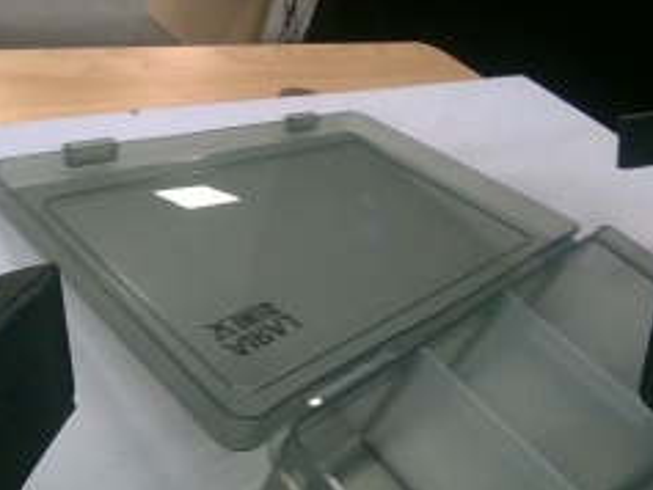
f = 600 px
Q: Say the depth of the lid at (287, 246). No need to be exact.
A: about 24 cm
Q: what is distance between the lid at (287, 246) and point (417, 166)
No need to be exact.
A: about 10 cm
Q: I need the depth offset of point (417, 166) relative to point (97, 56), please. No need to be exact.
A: about -5 cm
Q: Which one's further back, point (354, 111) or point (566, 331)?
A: point (354, 111)
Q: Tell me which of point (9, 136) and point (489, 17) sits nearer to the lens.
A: point (9, 136)
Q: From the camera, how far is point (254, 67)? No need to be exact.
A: about 42 cm
